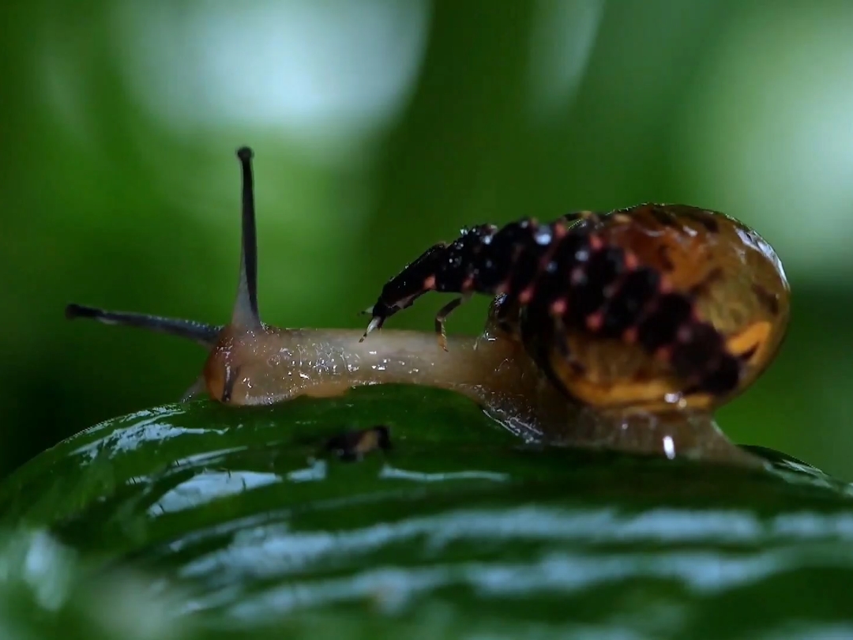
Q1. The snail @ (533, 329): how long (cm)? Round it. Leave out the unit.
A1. 2

